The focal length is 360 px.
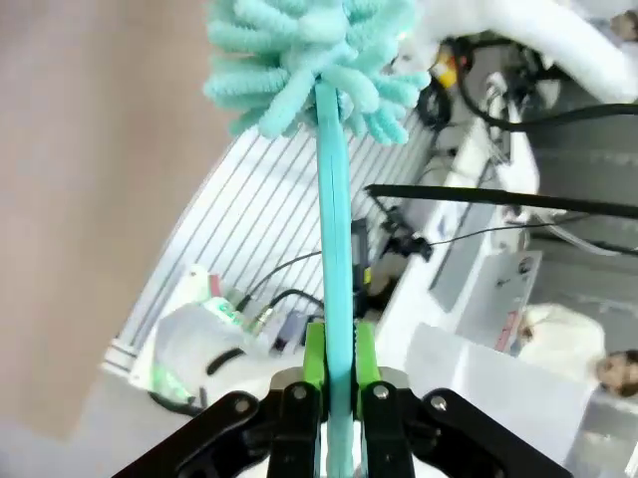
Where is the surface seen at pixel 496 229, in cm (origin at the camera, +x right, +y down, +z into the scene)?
(56.3, -8.6, 109.8)

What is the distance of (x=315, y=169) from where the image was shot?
740 millimetres

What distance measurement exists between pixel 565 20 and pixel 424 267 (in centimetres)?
66.9

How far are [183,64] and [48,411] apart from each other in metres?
0.48

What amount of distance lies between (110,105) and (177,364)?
15.57 inches

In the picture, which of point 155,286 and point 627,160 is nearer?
point 155,286

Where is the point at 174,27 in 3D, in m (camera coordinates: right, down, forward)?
(-0.191, -0.288, 0.363)

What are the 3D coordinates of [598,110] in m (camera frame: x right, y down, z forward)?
(0.496, -0.266, 0.485)

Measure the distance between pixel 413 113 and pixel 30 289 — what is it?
92.4 cm

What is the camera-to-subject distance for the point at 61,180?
1.051 feet

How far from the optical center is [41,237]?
12.40 inches

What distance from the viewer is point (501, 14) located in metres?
0.47

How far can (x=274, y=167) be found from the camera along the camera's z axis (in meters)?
0.68

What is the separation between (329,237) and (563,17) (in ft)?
2.22

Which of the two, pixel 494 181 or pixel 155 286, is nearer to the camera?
pixel 155 286

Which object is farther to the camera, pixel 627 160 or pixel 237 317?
pixel 627 160

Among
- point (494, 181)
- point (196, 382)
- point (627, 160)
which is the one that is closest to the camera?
point (196, 382)

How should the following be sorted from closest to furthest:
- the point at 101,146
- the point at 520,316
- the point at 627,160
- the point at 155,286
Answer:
the point at 101,146
the point at 155,286
the point at 520,316
the point at 627,160

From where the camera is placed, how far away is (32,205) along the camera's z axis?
30.2cm

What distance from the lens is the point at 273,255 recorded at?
703 millimetres

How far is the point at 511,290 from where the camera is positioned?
954 mm

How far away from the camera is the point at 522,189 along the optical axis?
1241 millimetres

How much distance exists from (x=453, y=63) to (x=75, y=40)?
88.1cm
